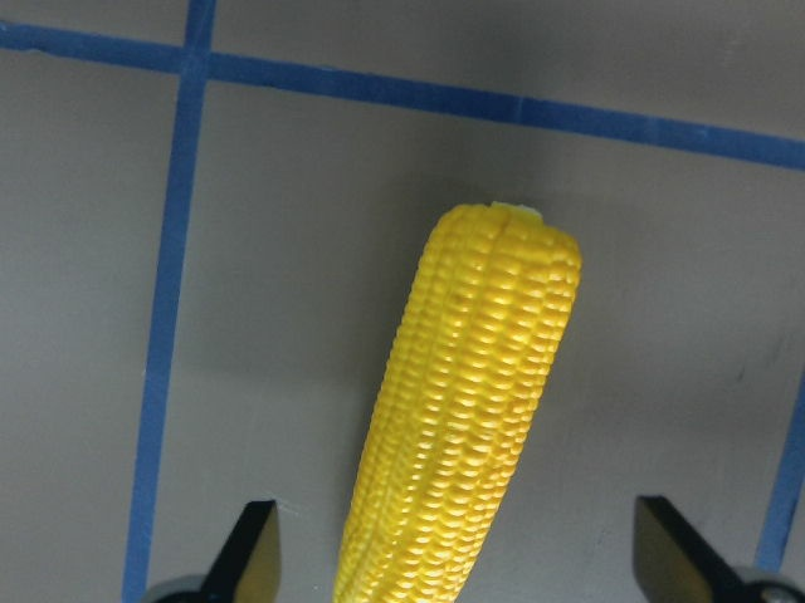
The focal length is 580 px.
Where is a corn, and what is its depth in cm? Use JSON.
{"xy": [493, 292], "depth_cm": 16.3}
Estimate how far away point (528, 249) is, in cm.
16.3
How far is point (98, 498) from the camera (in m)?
0.229
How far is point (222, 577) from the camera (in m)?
0.112
